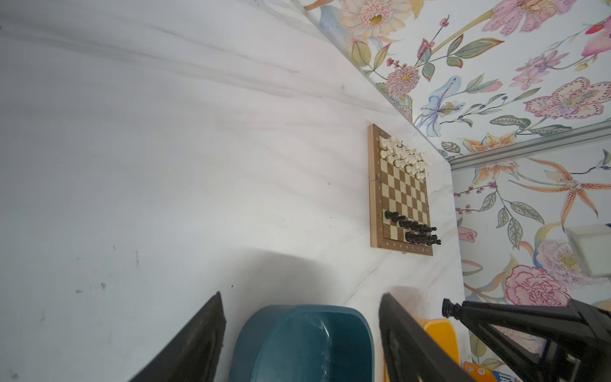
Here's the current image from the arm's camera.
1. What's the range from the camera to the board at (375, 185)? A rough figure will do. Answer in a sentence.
In camera coordinates, the board at (375, 185) has a depth of 420 mm.
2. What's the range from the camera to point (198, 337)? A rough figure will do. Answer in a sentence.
In camera coordinates, point (198, 337) has a depth of 72 mm.
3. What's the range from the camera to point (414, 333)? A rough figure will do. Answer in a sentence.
In camera coordinates, point (414, 333) has a depth of 70 mm.
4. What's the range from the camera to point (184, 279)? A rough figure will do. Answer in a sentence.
In camera coordinates, point (184, 279) has a depth of 204 mm.
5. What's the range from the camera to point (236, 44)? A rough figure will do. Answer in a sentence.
In camera coordinates, point (236, 44) has a depth of 290 mm.
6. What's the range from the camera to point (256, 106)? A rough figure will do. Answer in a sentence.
In camera coordinates, point (256, 106) has a depth of 292 mm.
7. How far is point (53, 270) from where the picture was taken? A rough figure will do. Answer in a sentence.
In this image, the depth of point (53, 270) is roughly 154 mm.
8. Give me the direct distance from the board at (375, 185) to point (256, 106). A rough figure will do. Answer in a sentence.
In the real scene, the board at (375, 185) and point (256, 106) are separated by 261 mm, point to point.
